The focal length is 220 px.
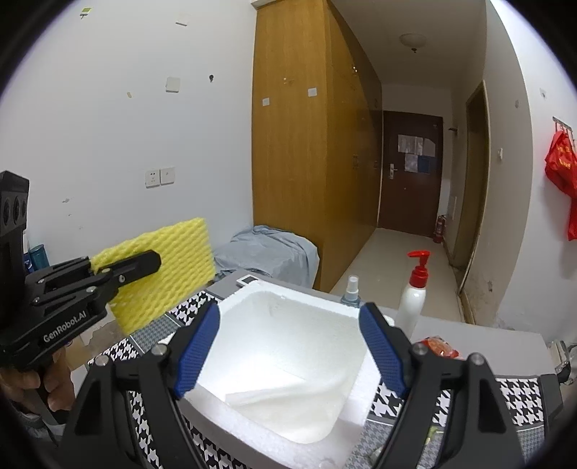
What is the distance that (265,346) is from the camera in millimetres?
278

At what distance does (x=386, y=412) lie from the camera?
22.5 centimetres

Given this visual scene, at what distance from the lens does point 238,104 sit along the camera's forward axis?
1266 millimetres

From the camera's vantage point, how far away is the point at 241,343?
0.823 feet

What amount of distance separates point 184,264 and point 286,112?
1.417 m

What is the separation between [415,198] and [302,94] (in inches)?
109.68

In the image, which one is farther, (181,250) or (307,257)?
(307,257)

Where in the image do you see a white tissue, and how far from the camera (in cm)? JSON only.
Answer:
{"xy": [285, 393], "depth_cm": 24.2}

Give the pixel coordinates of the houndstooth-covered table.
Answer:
(519, 389)

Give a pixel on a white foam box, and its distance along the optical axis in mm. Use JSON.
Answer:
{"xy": [252, 299], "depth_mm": 255}

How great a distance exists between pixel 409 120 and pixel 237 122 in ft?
9.647

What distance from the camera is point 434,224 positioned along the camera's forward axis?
10.099 ft

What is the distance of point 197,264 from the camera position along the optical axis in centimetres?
18.9

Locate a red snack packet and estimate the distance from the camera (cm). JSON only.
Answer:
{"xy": [438, 346], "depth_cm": 30.0}

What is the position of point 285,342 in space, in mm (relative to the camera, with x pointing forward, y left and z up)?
(265, 5, -124)

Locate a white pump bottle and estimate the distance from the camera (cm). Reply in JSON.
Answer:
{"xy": [413, 295], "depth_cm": 27.4}

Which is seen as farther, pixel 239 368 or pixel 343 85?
pixel 343 85

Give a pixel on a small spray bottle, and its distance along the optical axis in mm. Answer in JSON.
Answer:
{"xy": [350, 294], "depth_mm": 355}

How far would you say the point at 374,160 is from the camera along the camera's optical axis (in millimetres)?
2616

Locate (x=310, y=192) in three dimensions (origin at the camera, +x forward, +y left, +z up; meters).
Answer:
(1.380, -0.138, 0.342)

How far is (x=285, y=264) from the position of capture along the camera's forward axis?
1.235 metres

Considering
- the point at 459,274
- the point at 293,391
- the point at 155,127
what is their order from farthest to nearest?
1. the point at 459,274
2. the point at 155,127
3. the point at 293,391

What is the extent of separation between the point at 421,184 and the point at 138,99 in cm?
367.6
